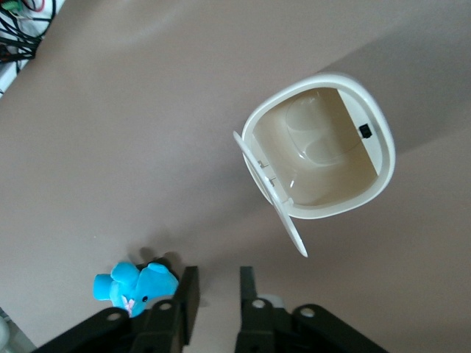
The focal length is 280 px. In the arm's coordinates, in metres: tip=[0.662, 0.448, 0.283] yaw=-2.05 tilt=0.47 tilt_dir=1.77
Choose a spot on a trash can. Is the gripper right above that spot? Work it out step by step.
Trash can: pixel (383, 150)
Spot straight below the gripper: (305, 139)
Gap right in the picture ≈ 0.084 m
Gap up in the picture ≈ 0.033 m, after correcting for the viewing angle (in raw pixels, the point is below the landing spot)
Picture right, in the arm's axes = (cos(yaw), sin(yaw)) = (cos(-2.05), sin(-2.05)) = (-0.461, -0.887)
Picture up, in the arm's axes = (-sin(yaw), cos(yaw)) = (0.887, -0.461)
Move = gap right * picture right + gap up * picture up = 0.084 * (-0.461, -0.887) + 0.033 * (0.887, -0.461) = (-0.009, -0.090) m
Target = tip + move = (0.662, 0.448) + (-0.009, -0.090) = (0.653, 0.358) m
Distance to move = sqrt((-0.009)^2 + (-0.090)^2) = 0.090 m
Lined up (within 0.02 m)? 0.090 >= 0.02, so no
